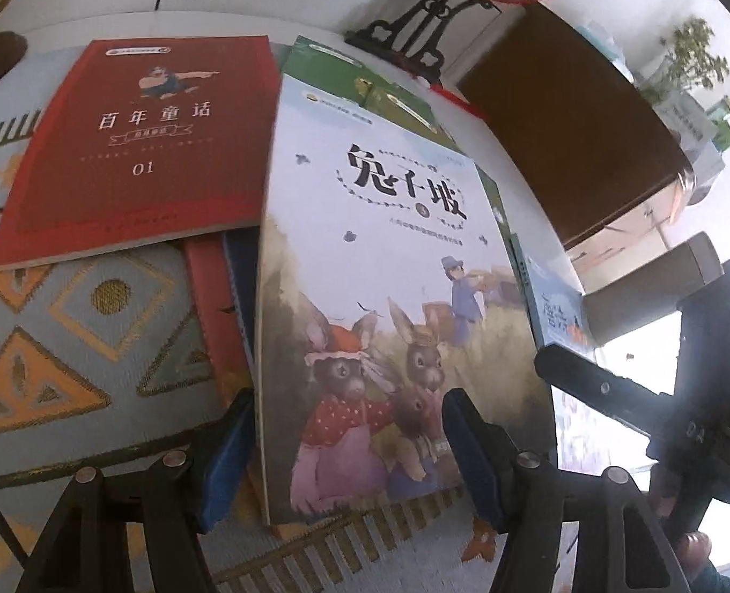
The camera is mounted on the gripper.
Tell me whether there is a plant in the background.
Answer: Yes, there is a green plant in the upper right of the background.
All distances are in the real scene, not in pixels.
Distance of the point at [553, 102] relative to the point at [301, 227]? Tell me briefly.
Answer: ~0.492 meters
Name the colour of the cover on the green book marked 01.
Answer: The book marked 01 is red, not green.
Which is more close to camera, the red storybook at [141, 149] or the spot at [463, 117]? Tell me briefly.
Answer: The closer one is the red storybook.
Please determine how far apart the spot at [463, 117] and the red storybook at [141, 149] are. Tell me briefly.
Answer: About 0.411 meters apart.
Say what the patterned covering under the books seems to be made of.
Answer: It seems to be made of woven fabric.
